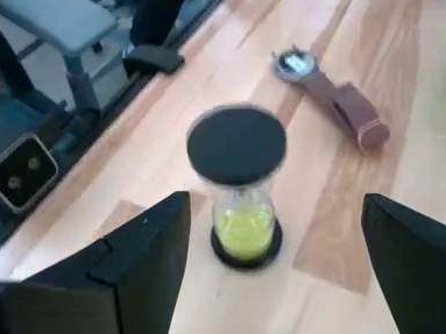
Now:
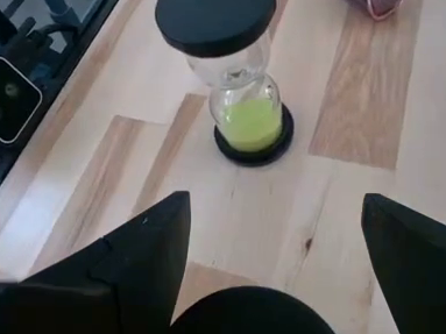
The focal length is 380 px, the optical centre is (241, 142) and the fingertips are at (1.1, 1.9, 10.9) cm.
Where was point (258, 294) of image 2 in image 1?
out of view
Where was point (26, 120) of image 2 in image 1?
[38, 190]
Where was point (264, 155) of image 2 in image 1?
[253, 263]
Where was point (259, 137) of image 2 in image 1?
[250, 248]
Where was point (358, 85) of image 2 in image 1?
[342, 211]
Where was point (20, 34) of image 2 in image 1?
[51, 112]
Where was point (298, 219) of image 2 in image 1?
[277, 327]
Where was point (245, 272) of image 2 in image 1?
out of view
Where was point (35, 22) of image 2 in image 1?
[66, 104]
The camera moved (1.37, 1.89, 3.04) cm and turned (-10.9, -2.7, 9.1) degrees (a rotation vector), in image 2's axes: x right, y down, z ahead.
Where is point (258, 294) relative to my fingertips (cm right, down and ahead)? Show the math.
Match in image 1: out of view, so can't triangulate
Depth: about 8.7 cm
Right of the camera = (x - centre x) * depth / focal length = (258 - 241) * 8.7 / 380 = 0.4 cm
Down from the camera = (y - centre y) * depth / focal length = (294 - 142) * 8.7 / 380 = 3.5 cm
From the fingertips = (right, down, depth) - fingertips = (0.4, 3.5, 8.7) - (1.1, 1.9, 10.9) = (-0.7, 1.6, -2.2) cm
Would closing now pinch that exact spot? maybe
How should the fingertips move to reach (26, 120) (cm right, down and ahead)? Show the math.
Match in image 1: (38, 190)
Lens distortion: small
With the camera's turn undone = (38, 190) rotated by (10.9, 2.7, -9.1) degrees = (67, 146)
Shift in x = 67 - 26 = 41 px
Pixels from centre = 67 - 241 = -174 px
Depth = (focal length * move right - pixels from centre * move ahead) / shift = (380 * 1.37 - (-174) * 3.04) / 41 = (520.6 - (-528.96)) / 41 = 1049.56 / 41 = 25.6 cm
Right of the camera = (x - centre x) * depth / focal length = (26 - 241) * 25.6 / 380 = -14.5 cm
Down from the camera = (y - centre y) * depth / focal length = (120 - 142) * 25.6 / 380 = -1.5 cm
From the fingertips = (right, down, depth) - fingertips = (-14.5, -1.5, 25.6) - (1.1, 1.9, 10.9) = (-15.6, -3.4, 14.7) cm
Would closing now pinch that exact spot? no
